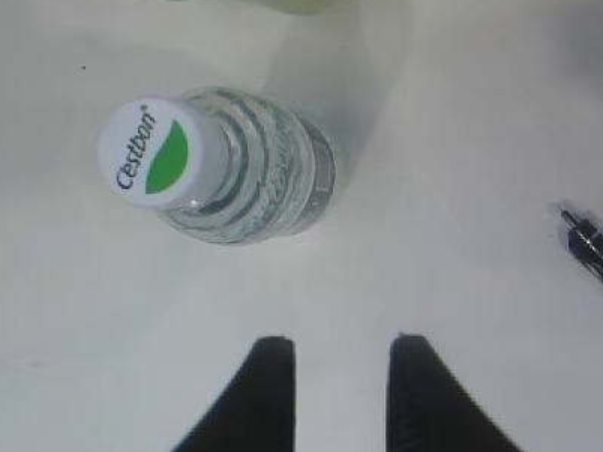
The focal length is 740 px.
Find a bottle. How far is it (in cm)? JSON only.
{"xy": [230, 167], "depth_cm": 22.2}
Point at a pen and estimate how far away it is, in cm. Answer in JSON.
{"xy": [590, 247], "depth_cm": 34.8}
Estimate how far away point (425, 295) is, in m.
0.37
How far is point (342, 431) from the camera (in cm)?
37.6
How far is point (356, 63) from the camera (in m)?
0.38
